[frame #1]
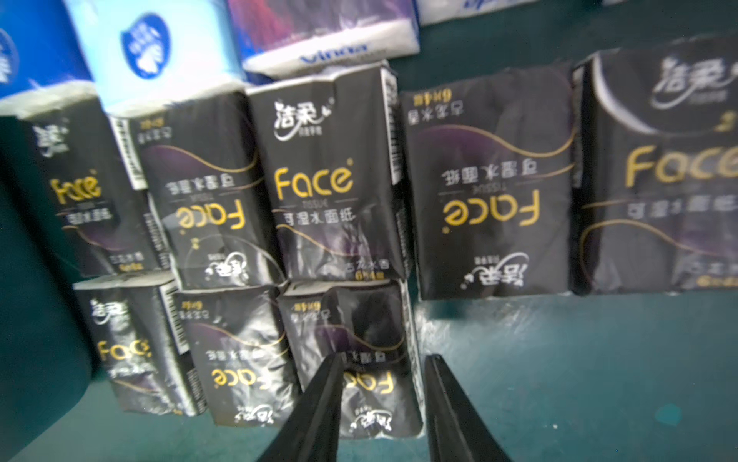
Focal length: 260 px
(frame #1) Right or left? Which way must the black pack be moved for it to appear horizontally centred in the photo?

left

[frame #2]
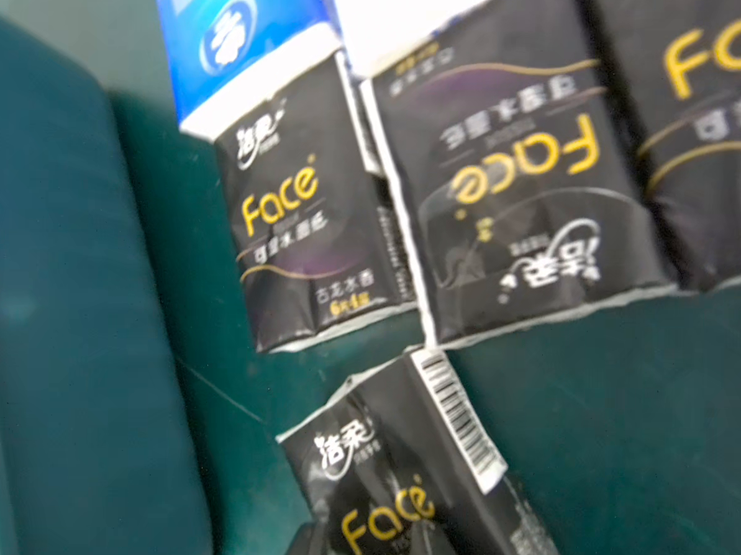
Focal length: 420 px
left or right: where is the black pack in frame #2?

right

